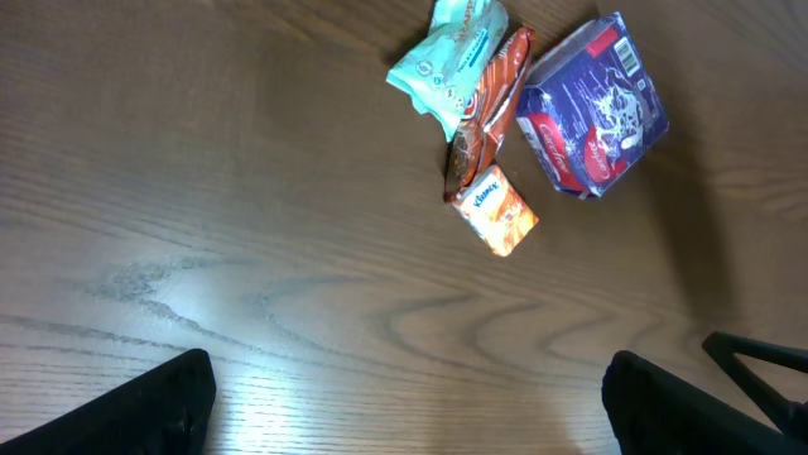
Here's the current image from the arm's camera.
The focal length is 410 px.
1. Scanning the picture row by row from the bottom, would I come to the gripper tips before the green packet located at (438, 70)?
Yes.
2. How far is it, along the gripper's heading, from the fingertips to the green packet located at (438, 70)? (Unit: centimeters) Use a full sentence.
The axial distance from the jaws to the green packet located at (438, 70) is 28.3 centimeters.
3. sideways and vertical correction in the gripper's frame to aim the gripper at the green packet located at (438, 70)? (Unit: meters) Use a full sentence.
The sideways and vertical offset from the gripper's axis to the green packet located at (438, 70) is 0.026 meters right and 0.041 meters up.
